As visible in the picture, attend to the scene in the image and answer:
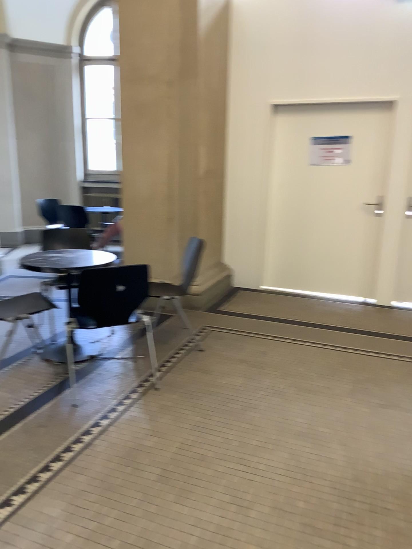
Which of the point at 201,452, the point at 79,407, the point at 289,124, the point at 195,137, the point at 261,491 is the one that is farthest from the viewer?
the point at 289,124

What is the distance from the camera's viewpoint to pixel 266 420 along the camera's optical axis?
2529 millimetres

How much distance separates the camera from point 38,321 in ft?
9.34

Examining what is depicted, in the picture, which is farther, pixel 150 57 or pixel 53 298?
pixel 150 57

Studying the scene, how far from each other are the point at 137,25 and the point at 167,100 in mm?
683

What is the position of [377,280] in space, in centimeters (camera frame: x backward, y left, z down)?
(-474, -177, 8)

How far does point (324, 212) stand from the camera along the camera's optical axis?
4.86 metres

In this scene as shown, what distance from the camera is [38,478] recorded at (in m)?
2.03

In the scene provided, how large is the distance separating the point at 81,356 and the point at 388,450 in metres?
2.12

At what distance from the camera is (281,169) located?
4906 mm

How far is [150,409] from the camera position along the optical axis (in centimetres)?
263

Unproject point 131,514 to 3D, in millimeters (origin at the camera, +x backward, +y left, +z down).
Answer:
(-1830, 305, 970)

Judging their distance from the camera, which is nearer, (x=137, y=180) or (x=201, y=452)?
(x=201, y=452)

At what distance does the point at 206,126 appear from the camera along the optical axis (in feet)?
13.9

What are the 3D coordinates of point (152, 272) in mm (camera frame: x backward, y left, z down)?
(-4387, 524, -5)

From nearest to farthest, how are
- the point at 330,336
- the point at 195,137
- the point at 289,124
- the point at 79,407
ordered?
the point at 79,407 → the point at 330,336 → the point at 195,137 → the point at 289,124

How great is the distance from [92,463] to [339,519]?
112 centimetres

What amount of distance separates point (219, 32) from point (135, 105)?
101 cm

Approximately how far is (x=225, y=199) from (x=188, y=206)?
731 mm

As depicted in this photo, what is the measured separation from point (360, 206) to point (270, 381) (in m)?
2.51

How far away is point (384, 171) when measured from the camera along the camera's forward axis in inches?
179

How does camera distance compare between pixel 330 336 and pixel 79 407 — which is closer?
pixel 79 407

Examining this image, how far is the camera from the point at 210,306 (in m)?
4.43
